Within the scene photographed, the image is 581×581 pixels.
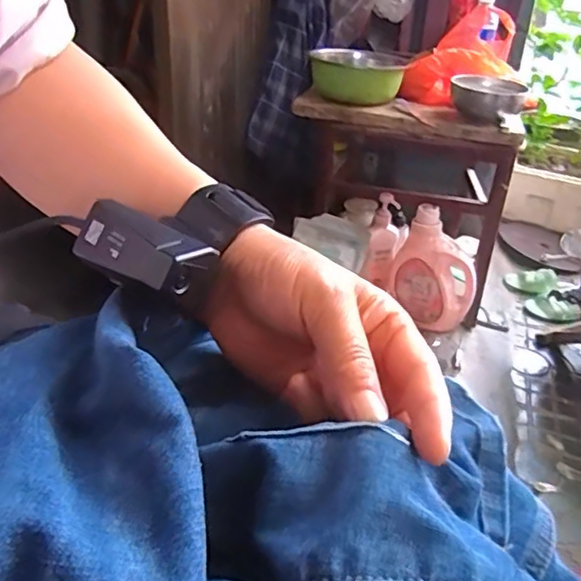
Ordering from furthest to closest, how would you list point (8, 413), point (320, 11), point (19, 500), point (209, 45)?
point (320, 11), point (209, 45), point (8, 413), point (19, 500)

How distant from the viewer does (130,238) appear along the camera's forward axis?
0.255m

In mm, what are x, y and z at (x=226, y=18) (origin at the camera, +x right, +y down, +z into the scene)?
(-128, -546, 1103)

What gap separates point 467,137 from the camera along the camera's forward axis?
1.023 meters

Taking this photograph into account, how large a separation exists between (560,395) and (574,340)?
6.96 inches

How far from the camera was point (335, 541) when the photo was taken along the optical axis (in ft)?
0.614

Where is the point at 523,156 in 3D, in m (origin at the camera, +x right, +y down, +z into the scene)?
(0.855, -0.491, 1.982)

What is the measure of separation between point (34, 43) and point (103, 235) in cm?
13.0

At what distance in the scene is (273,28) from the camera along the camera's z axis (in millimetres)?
1272

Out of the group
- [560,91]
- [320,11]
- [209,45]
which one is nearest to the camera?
[209,45]

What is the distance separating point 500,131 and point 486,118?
3.8cm

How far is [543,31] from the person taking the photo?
6.645 feet

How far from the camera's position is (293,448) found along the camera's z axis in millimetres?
216

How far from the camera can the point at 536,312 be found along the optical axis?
4.703 feet

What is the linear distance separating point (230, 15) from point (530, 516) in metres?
1.105

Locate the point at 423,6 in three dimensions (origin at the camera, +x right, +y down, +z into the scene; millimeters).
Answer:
(330, -706, 1337)

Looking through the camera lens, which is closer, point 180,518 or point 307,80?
point 180,518

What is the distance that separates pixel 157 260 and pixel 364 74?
2.949ft

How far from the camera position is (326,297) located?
0.811ft

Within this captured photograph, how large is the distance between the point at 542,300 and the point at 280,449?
1394 mm

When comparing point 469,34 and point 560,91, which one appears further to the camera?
point 560,91

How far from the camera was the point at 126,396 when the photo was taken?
0.207 metres

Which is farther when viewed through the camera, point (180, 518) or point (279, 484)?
point (279, 484)
